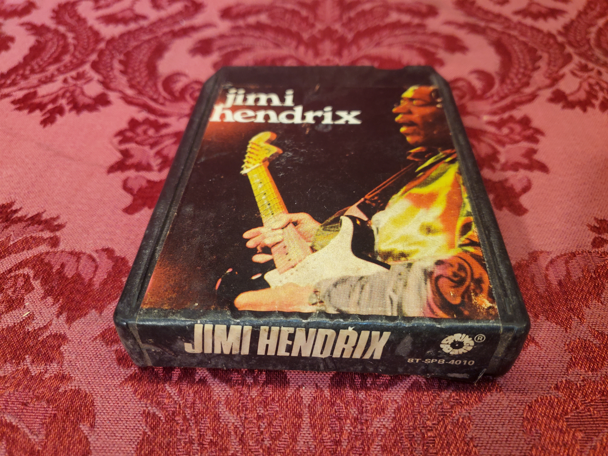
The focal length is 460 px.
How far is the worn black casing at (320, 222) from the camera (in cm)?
16.6
